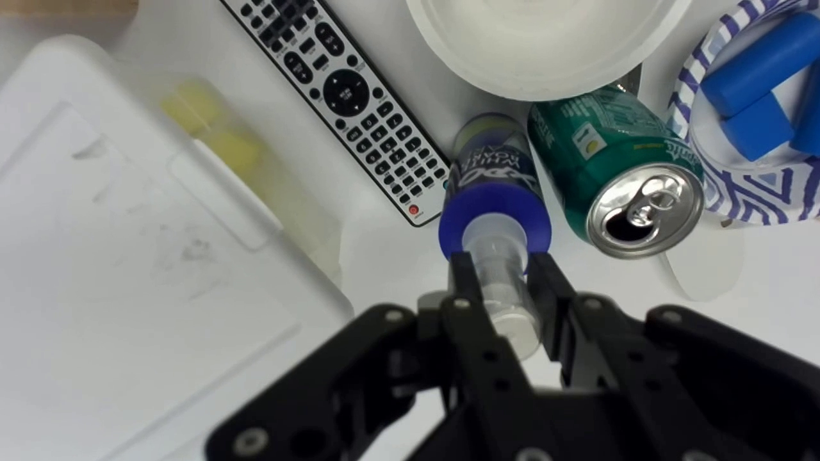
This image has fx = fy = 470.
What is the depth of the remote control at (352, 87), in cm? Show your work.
Actual span ~ 4.7 cm
Opposite edges: (319, 115), (375, 69)
Span in pixels = sqrt((375 - 319)**2 + (115 - 69)**2) = 72 px
Depth = focal length * actual span / span in pixels = 470 * 4.7 / 72 = 30.7 cm
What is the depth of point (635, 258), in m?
0.231
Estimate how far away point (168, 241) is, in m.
0.241
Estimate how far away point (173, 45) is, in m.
0.314
